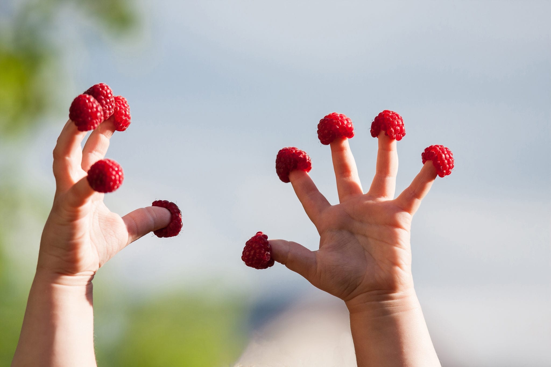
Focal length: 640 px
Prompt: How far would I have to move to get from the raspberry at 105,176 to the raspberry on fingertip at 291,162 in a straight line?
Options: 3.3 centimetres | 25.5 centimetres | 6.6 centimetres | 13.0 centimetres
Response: 13.0 centimetres

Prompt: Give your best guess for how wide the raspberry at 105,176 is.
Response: 1.9 centimetres

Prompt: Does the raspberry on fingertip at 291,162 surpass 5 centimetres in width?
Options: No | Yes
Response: No

